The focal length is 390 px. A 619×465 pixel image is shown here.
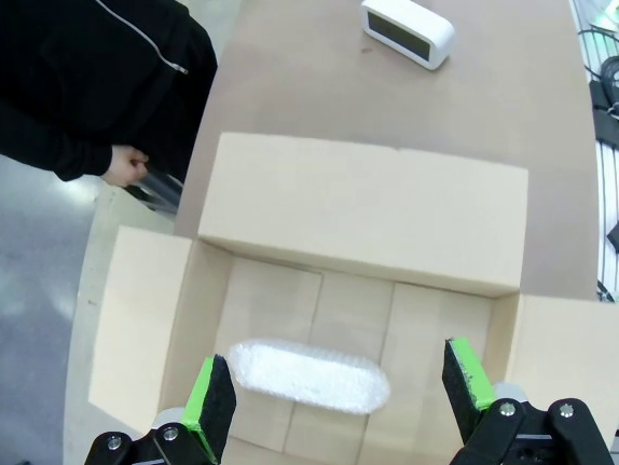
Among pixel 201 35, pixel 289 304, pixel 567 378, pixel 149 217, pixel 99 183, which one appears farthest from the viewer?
pixel 99 183

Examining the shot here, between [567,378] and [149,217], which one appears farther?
[149,217]

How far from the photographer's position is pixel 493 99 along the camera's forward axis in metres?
0.491

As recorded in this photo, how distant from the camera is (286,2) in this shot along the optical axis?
0.604m

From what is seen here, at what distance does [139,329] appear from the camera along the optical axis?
418 mm

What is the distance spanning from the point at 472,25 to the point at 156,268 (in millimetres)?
579

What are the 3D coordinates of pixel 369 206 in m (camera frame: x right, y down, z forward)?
(0.059, -0.026, 0.384)

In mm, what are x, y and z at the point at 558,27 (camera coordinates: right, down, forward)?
(412, -346, 493)

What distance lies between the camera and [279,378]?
0.395 m

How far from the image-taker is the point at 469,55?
513mm

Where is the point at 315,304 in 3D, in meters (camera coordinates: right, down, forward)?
(0.007, 0.090, 0.480)

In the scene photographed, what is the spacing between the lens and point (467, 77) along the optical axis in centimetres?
50.6

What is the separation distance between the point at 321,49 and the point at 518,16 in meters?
0.336

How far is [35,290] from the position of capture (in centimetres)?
172.6

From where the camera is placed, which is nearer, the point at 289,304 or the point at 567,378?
the point at 567,378

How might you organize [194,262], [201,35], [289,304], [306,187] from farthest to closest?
[201,35]
[289,304]
[194,262]
[306,187]

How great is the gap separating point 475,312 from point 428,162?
19.3 cm

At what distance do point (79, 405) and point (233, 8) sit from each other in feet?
7.032

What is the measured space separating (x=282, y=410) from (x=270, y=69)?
496mm

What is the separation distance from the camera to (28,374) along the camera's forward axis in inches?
64.16

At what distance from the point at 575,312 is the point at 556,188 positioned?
0.211 meters

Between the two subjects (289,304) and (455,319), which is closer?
(455,319)

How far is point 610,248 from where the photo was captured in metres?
0.539
